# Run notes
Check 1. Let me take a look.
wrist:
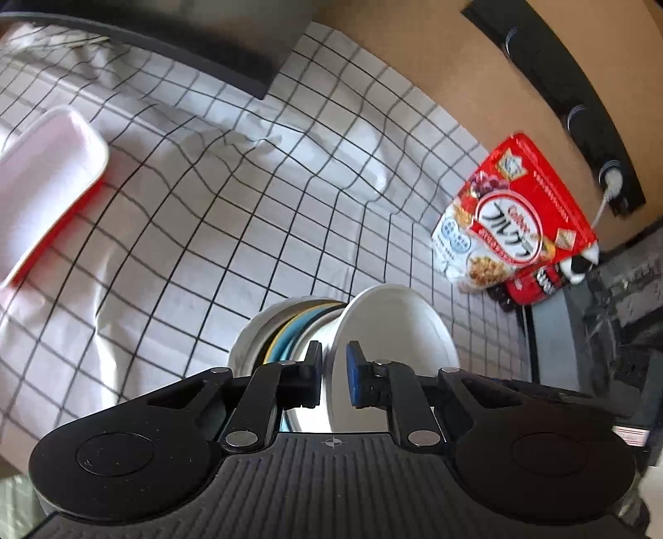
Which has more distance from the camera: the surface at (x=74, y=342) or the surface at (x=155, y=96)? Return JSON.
{"answer": "surface at (x=155, y=96)"}
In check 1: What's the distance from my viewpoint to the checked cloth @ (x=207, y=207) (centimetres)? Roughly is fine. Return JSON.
{"answer_cm": 32}
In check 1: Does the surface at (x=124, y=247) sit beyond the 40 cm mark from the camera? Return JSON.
{"answer": false}
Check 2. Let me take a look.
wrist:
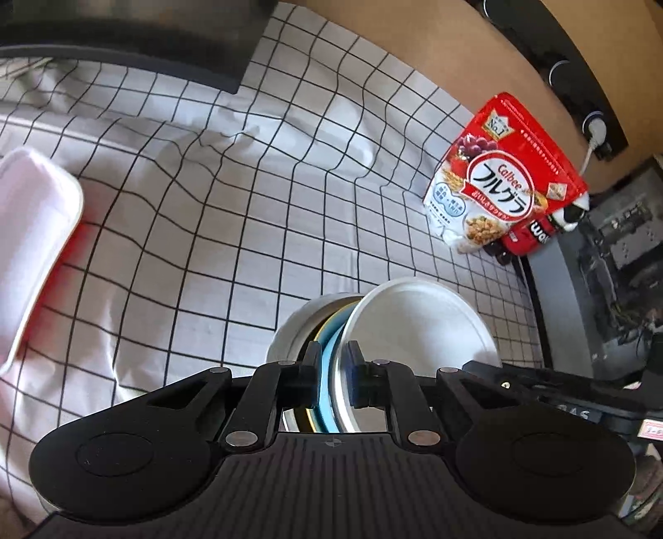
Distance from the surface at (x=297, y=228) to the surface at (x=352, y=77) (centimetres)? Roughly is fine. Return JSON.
{"answer_cm": 24}
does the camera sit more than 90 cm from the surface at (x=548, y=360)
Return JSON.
{"answer": false}
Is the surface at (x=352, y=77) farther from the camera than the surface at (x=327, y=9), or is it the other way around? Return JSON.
{"answer": "surface at (x=352, y=77)"}
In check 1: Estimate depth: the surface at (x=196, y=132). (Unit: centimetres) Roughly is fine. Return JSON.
{"answer_cm": 30}
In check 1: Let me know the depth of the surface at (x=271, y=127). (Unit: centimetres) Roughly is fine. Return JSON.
{"answer_cm": 39}
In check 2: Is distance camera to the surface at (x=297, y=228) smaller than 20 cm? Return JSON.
{"answer": false}
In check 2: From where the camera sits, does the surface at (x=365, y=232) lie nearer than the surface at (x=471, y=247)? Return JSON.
{"answer": true}
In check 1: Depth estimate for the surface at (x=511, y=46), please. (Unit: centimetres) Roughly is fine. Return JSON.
{"answer_cm": 28}
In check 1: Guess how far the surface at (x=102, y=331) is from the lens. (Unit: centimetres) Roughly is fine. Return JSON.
{"answer_cm": 21}
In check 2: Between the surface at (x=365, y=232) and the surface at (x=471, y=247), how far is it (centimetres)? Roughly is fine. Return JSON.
{"answer_cm": 21}
